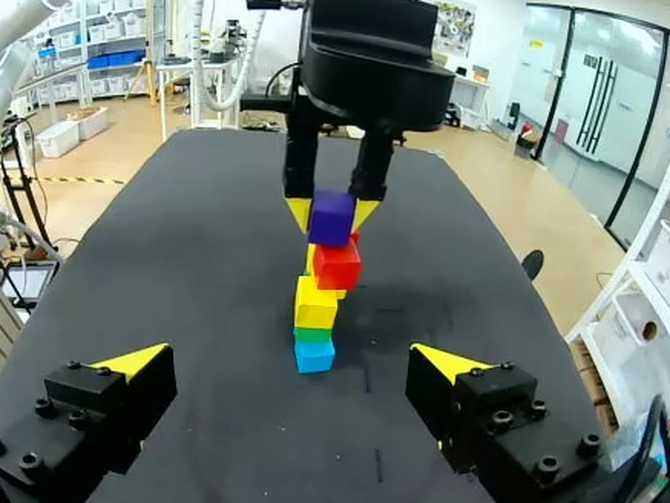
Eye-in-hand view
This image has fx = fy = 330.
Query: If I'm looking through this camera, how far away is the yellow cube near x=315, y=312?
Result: Maybe 25 cm.
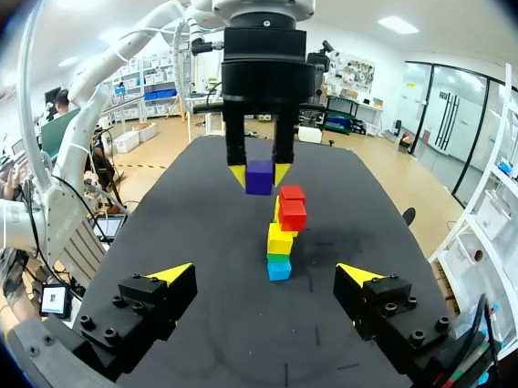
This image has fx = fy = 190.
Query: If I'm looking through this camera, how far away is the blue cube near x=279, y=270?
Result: Maybe 27 cm.
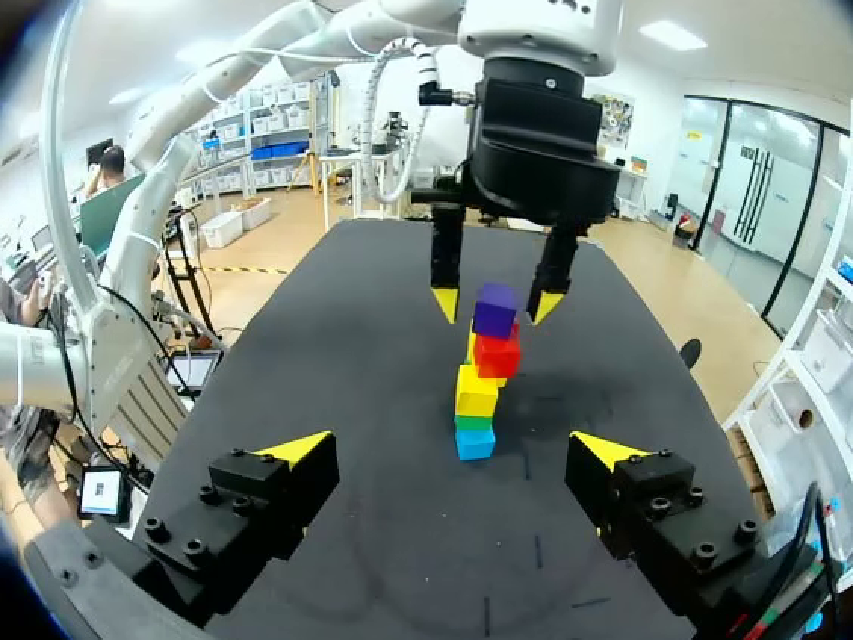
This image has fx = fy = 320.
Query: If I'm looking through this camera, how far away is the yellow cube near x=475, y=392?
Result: Maybe 24 cm.
